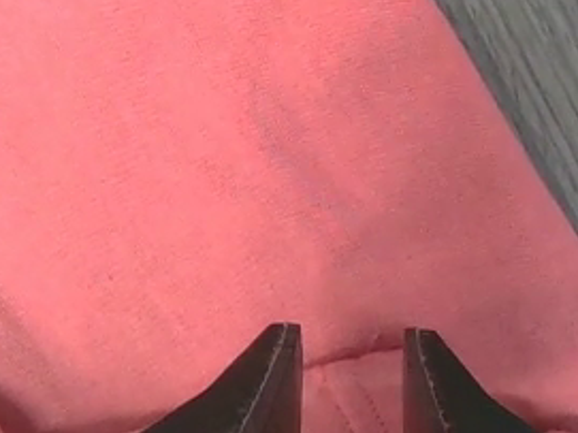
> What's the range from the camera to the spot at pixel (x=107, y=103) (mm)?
About 164 mm.
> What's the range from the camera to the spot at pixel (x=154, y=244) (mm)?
About 171 mm.
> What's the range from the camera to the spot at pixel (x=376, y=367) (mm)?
About 172 mm.
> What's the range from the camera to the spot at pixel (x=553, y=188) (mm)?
About 167 mm.
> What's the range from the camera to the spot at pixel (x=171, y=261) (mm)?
About 172 mm.
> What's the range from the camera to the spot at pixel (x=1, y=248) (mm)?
About 172 mm.
